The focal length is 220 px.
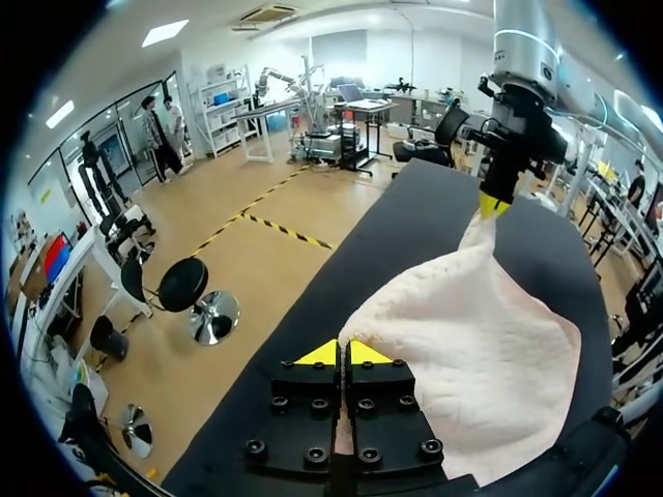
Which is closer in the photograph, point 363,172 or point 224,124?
point 363,172

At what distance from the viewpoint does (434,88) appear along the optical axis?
10.323 feet

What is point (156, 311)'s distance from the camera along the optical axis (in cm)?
117.3

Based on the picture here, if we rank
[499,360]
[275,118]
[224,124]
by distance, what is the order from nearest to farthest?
1. [499,360]
2. [224,124]
3. [275,118]

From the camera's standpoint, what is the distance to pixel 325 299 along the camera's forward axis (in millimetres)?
323

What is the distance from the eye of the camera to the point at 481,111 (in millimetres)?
2396

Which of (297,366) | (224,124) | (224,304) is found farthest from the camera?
(224,124)

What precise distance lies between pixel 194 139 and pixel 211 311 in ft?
12.532

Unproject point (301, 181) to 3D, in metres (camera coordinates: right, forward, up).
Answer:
(-0.413, 2.198, 0.808)

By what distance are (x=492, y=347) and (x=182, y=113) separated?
4861 millimetres

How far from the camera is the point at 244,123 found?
134.45 inches

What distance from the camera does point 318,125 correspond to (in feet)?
7.753

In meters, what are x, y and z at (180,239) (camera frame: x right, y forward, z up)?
(-1.549, 1.705, 0.178)

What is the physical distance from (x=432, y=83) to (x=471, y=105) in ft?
3.397

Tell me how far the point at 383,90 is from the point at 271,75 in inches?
111.43

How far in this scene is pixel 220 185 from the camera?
235.3cm

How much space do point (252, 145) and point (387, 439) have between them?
13.881 feet

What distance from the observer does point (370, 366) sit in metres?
0.082

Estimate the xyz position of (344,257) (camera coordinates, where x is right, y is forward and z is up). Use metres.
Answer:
(0.006, 0.380, 0.001)

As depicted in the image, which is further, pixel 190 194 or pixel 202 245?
pixel 190 194

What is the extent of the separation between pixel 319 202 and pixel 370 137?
1.846 metres

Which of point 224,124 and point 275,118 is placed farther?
point 275,118

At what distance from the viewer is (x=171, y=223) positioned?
192.9 cm
